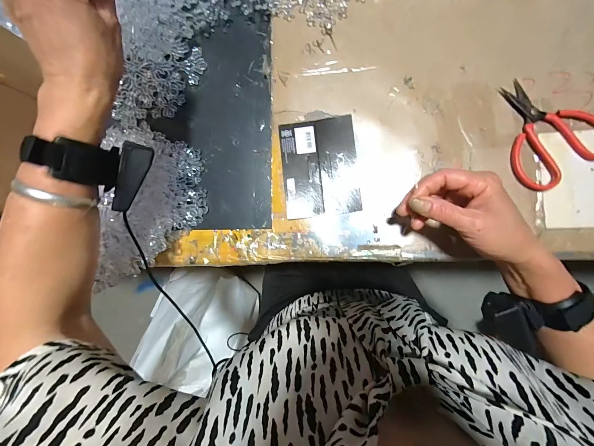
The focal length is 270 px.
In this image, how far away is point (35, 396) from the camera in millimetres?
177

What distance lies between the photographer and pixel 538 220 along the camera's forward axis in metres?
0.317

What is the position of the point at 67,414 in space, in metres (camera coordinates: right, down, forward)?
(-0.148, 0.123, 0.175)

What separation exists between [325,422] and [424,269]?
0.950 m

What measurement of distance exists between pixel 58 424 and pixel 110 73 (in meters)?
0.260

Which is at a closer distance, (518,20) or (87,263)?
(87,263)

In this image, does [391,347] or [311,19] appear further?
[311,19]

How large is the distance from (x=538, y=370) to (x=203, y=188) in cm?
42.1

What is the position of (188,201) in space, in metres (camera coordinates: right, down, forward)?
(-0.149, -0.030, 0.370)

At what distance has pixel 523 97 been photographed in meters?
0.323

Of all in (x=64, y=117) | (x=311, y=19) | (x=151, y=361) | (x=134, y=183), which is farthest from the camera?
(x=151, y=361)

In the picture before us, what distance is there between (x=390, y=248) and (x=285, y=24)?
34.4cm

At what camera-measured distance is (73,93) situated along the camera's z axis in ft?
0.711

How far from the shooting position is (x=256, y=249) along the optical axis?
36.5cm

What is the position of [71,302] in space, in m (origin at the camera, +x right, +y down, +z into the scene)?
(-0.203, 0.072, 0.244)

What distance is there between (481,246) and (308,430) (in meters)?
0.209

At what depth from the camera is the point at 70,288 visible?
240mm

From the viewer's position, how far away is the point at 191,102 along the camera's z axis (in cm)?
39.0

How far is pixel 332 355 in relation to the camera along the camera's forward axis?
9.14 inches

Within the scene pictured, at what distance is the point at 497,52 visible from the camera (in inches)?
13.18

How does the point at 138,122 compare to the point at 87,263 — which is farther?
the point at 138,122

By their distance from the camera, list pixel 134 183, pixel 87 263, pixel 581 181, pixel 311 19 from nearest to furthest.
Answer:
pixel 87 263 → pixel 134 183 → pixel 581 181 → pixel 311 19

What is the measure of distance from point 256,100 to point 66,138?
0.751ft
